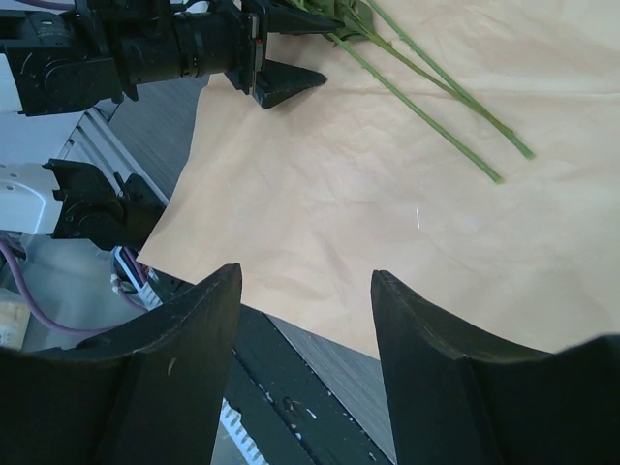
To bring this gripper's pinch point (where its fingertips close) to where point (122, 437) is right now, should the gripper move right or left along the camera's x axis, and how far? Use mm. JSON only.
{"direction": "left", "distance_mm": 29}

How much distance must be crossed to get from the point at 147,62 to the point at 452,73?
28.3 centimetres

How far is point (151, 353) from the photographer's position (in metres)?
0.068

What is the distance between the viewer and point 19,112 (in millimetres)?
294

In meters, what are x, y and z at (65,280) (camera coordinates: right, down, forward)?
(-0.408, 0.080, 0.623)

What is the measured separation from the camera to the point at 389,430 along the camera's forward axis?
340 millimetres

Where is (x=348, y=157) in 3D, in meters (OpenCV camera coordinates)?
(0.039, -0.080, 0.405)

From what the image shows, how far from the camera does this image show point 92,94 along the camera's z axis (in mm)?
315

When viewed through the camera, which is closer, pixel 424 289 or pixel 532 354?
pixel 532 354

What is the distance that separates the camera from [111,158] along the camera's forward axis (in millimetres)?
611

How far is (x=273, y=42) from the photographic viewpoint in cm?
48.3

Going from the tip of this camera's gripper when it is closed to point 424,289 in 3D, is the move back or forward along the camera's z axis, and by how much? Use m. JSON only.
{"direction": "forward", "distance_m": 0.196}

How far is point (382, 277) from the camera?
5.20 inches

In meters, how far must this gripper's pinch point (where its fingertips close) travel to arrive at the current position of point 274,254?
0.281

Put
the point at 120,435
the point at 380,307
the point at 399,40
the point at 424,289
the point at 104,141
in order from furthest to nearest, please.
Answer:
1. the point at 104,141
2. the point at 399,40
3. the point at 424,289
4. the point at 380,307
5. the point at 120,435

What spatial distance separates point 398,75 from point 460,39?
0.066m

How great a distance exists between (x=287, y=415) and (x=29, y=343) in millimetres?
519

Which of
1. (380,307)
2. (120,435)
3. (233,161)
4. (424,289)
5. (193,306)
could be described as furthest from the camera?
(233,161)

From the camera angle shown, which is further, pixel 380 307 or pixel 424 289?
pixel 424 289

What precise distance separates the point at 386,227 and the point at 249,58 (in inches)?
8.32

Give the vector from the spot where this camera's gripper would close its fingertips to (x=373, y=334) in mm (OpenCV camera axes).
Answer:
(62, 80, 211)

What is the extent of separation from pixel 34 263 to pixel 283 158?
542 millimetres

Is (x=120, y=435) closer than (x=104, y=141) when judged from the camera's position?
Yes

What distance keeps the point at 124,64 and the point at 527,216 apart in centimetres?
36.4

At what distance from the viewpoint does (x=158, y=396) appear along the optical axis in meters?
0.071

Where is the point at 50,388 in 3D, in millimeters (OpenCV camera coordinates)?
(-32, 20, 47)

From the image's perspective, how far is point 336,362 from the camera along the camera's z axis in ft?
1.229
